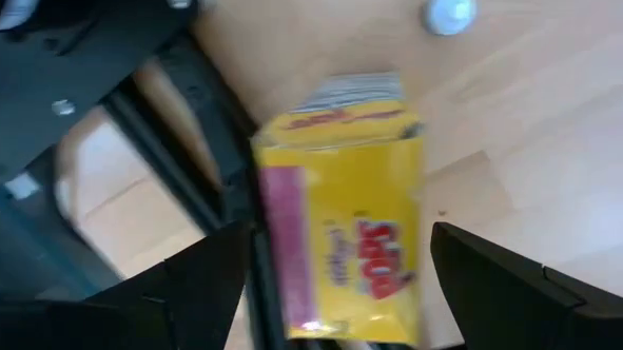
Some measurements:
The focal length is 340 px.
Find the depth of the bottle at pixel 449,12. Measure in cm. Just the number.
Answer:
14.1
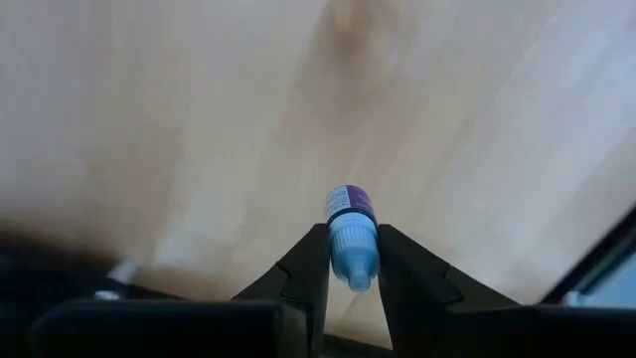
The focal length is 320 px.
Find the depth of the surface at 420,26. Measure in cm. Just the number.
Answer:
15.2
